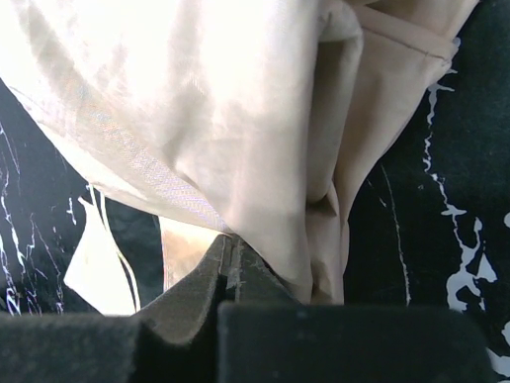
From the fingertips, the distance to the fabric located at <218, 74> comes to 64 mm.
